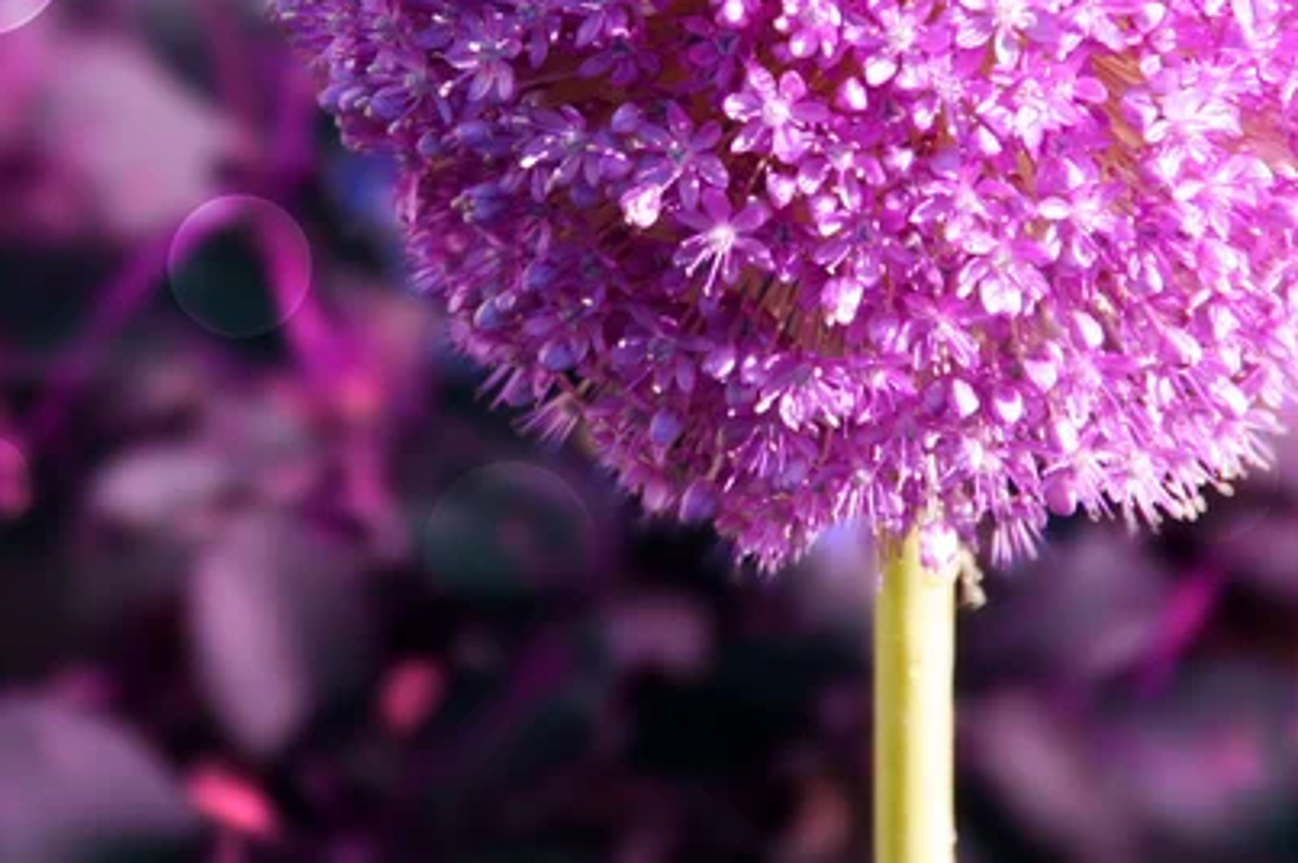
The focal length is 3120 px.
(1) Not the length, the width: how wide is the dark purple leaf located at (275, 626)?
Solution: 2.5 cm, roughly.
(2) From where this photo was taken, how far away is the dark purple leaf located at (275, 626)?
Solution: The camera is 44.4 cm from the dark purple leaf located at (275, 626).
